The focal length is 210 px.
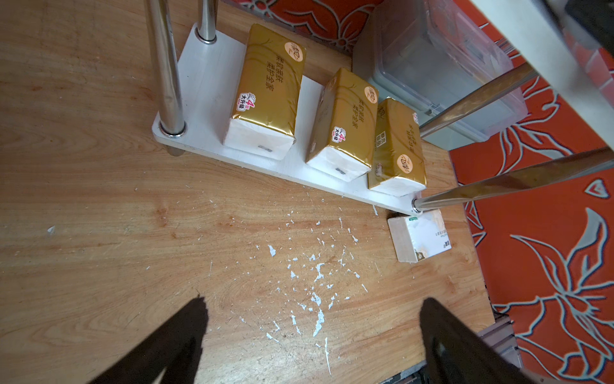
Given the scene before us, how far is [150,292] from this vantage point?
27.2 centimetres

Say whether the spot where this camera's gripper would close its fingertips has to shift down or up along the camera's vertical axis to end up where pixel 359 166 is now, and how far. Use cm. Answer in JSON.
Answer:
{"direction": "up", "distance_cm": 7.9}

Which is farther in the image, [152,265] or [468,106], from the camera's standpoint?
[468,106]

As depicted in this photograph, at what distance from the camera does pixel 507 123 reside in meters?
0.564

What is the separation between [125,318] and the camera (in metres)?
0.254

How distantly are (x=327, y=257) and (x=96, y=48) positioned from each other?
47.8cm

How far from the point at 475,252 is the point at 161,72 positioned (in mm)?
820

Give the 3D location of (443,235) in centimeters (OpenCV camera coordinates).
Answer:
(30.9, 10.7, 49.9)

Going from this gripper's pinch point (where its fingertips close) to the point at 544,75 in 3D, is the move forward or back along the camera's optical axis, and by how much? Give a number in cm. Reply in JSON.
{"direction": "forward", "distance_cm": 4.9}

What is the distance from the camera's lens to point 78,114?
0.286 metres

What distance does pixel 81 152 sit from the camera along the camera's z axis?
27.7 centimetres

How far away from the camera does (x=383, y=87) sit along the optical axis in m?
0.476

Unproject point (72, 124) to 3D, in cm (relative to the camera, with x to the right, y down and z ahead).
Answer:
(-31.1, -7.5, 28.0)

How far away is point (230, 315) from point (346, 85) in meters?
0.372

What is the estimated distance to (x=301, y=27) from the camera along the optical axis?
552 millimetres

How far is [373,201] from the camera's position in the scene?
1.342ft

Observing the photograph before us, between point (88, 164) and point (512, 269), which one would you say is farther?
point (512, 269)

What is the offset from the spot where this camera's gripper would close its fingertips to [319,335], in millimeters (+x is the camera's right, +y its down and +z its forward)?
(16, 181, 261)

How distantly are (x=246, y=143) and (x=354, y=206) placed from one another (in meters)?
0.275

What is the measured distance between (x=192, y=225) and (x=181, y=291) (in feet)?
0.268

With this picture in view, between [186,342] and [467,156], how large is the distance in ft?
2.981

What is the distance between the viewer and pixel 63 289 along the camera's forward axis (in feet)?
0.781

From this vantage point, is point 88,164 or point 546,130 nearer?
point 88,164

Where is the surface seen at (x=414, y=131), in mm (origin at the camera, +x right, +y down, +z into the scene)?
(195, -95, 400)

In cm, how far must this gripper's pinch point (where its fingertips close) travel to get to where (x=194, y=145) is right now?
26.0

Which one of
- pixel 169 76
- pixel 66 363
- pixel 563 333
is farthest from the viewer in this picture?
pixel 563 333

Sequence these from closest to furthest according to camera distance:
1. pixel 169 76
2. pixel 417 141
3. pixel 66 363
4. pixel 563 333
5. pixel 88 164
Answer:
pixel 169 76
pixel 66 363
pixel 88 164
pixel 417 141
pixel 563 333
